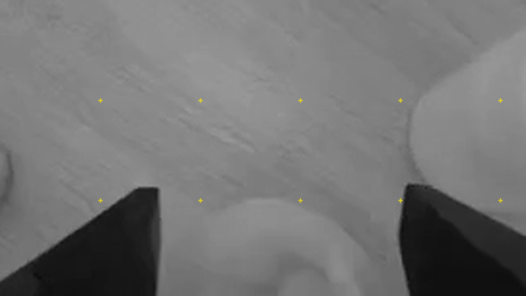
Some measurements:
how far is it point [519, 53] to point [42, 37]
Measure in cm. About 10.9 cm.
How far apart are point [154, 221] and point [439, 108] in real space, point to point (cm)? I'd say 6.6 cm.
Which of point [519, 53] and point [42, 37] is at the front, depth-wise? Point [519, 53] is closer.
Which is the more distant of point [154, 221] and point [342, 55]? It's point [342, 55].
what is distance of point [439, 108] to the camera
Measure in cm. Close to 13.1 cm.
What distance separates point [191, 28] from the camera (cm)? Approximately 15.3 cm.
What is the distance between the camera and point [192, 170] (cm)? Close to 15.0 cm.
